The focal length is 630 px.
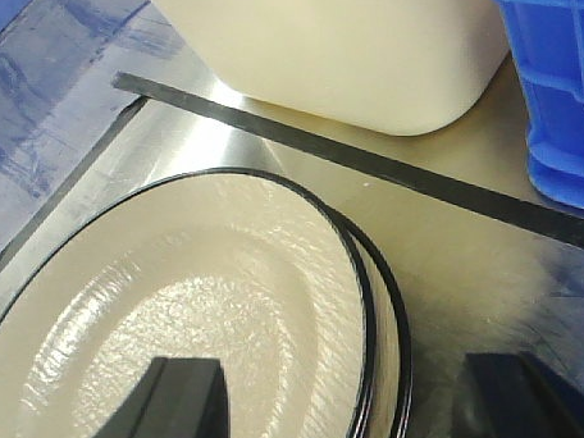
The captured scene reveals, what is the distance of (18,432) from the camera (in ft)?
1.055

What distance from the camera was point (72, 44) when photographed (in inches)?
25.20

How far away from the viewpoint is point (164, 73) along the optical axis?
54.4 centimetres

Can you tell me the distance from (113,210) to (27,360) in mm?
90

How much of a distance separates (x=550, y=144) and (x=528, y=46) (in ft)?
0.213

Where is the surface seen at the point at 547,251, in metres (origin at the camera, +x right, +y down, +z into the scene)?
(0.129, 0.017, 0.309)

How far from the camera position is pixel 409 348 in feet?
0.859

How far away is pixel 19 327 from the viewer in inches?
13.64

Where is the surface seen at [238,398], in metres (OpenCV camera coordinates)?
(-0.025, 0.085, 0.295)

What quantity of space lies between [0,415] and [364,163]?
242 millimetres

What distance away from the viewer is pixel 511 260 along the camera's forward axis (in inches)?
12.34

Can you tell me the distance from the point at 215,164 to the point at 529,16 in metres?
0.261

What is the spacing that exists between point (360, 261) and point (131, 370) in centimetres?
13.8

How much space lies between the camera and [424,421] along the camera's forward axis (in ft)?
0.939

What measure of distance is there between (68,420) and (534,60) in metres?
0.278

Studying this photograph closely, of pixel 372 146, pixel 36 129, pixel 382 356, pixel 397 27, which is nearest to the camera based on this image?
pixel 382 356

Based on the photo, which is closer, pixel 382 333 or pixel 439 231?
pixel 382 333

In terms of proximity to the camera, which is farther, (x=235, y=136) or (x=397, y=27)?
(x=235, y=136)

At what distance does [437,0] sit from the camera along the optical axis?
0.308 m

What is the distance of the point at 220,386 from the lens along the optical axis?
103mm

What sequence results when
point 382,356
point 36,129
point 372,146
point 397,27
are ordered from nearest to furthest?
1. point 382,356
2. point 397,27
3. point 372,146
4. point 36,129

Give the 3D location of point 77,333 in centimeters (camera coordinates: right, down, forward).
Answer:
(-11.5, 6.2, 34.8)

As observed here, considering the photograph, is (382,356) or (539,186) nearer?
(382,356)
